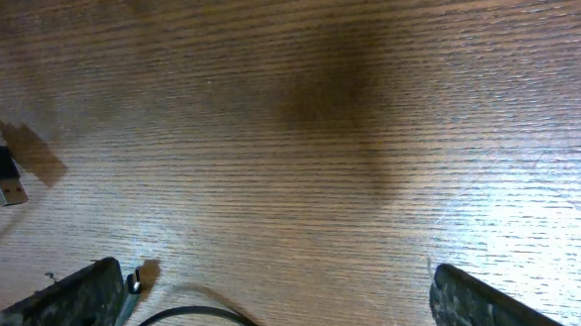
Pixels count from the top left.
**Question:** Please report the distance between the lens and the spot at (538,288).
**Answer:** Roughly 121 millimeters from the viewpoint.

**Question:** Which has the lower depth value, the spot at (134,174) or the spot at (405,28)?
**Answer:** The spot at (405,28) is closest.

**Question:** What distance is the spot at (306,147) from the camera at?
**Answer:** Maybe 122 millimeters.

**Question:** What's the camera's distance to the spot at (386,296)?
**Answer:** That's 136 millimeters.

**Question:** How far is the spot at (150,143) away from the spot at (538,288)?
**Answer:** I get 162 millimeters.

**Question:** Find out if the spot at (150,143) is farther than 330 millimeters from the camera
(Y/N)
**Answer:** N

**Question:** From where this photo was taken, how far away is the spot at (424,300)?
**Answer:** The spot at (424,300) sits about 133 millimeters away.

